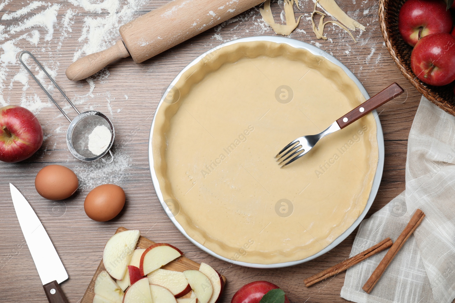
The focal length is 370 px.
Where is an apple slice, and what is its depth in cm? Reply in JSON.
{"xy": [119, 252], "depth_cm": 47.1}
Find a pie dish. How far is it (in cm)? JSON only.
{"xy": [243, 147], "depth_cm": 48.5}
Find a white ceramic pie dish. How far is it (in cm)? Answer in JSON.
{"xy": [379, 145], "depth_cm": 45.8}
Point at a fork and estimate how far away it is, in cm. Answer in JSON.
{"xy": [336, 125], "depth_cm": 45.5}
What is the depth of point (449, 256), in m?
0.458
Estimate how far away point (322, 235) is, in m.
0.461
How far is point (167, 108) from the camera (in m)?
0.475
